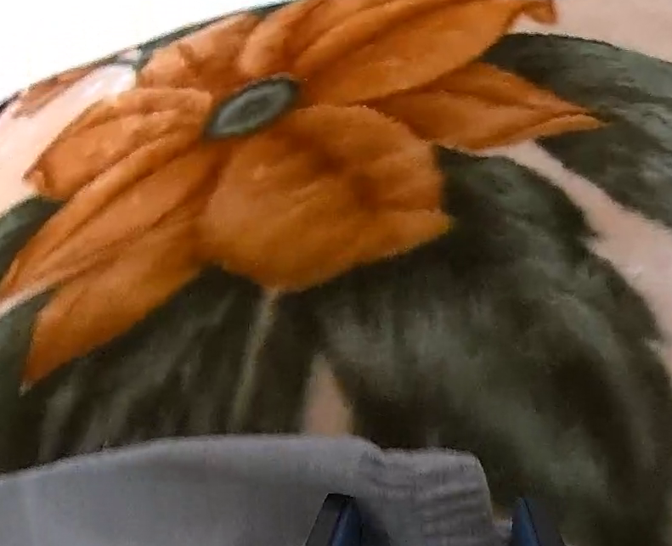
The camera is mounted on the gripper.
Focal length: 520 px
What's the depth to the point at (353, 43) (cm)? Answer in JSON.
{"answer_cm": 40.5}
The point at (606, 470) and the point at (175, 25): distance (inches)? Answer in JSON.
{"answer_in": 29.0}
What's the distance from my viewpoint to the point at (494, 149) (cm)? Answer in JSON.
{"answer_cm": 26.0}
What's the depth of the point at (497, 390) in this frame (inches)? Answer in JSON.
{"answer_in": 6.0}
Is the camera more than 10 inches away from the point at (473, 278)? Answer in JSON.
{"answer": false}
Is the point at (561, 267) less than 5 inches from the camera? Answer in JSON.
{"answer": false}
